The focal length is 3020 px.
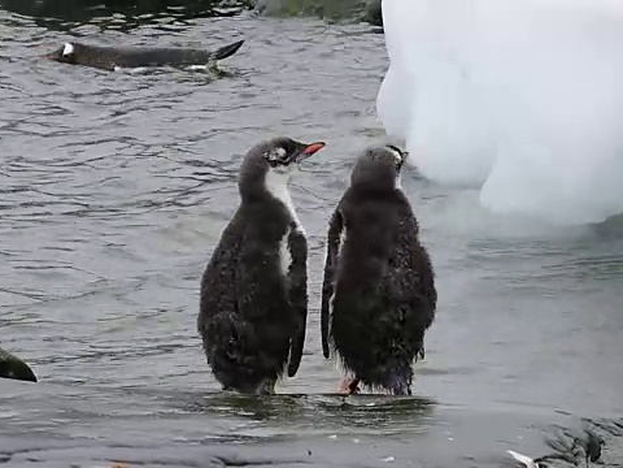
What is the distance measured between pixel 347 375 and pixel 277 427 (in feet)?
10.4

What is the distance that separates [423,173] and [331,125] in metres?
5.02

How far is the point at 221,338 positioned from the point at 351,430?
2805 mm

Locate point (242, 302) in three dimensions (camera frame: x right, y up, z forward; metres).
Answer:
(-0.26, -0.26, 11.45)

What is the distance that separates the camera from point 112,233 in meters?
19.3

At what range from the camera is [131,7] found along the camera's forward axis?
131ft

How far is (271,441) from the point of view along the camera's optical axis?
331 inches

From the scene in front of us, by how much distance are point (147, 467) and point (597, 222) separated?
10.3m

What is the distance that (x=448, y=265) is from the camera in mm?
16727

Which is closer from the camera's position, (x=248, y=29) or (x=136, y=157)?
(x=136, y=157)

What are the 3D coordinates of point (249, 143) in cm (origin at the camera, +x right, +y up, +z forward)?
(-49, 72, 2411)

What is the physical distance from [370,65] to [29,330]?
52.7 ft

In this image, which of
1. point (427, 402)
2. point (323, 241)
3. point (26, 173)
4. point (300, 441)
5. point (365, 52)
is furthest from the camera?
point (365, 52)

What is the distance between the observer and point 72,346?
15028 millimetres

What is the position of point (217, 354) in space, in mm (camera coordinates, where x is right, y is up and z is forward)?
(-364, -464, 11661)

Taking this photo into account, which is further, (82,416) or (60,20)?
(60,20)

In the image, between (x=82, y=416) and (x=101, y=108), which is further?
(x=101, y=108)

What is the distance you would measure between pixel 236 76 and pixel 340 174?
8.50 m

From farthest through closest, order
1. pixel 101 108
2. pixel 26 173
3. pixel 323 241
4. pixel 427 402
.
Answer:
1. pixel 101 108
2. pixel 26 173
3. pixel 323 241
4. pixel 427 402

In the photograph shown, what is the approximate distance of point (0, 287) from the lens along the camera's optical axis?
1703 cm

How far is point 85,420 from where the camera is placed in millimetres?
8884

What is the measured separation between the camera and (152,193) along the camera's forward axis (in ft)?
70.2

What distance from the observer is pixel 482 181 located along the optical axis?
1954 cm
